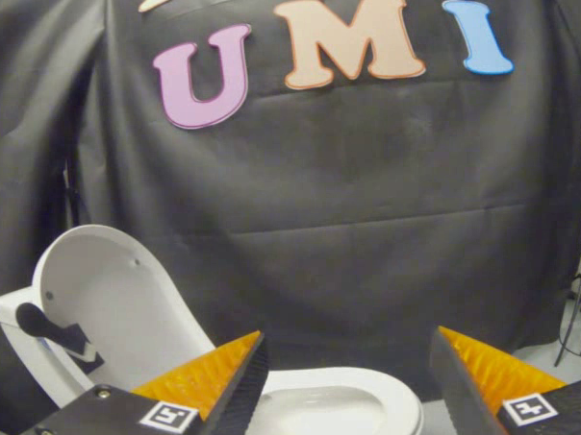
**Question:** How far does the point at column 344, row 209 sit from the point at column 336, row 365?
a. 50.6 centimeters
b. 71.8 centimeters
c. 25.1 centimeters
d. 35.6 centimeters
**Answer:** a. 50.6 centimeters

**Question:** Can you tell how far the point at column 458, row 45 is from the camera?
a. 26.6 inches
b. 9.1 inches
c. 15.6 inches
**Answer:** a. 26.6 inches

